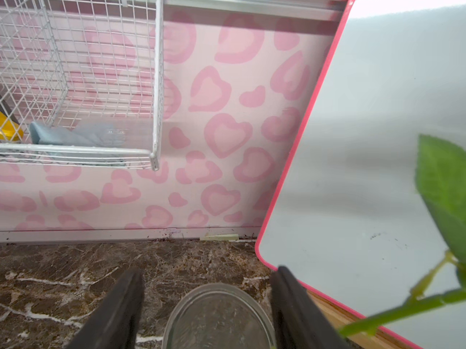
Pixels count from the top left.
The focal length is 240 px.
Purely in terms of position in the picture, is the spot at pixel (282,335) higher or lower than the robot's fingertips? lower
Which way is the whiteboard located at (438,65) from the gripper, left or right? right
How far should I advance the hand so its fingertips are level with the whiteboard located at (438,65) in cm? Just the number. 17.3
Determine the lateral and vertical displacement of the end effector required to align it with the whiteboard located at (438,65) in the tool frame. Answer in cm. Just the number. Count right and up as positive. (21.9, 4.8)
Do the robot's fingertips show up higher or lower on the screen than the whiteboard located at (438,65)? lower
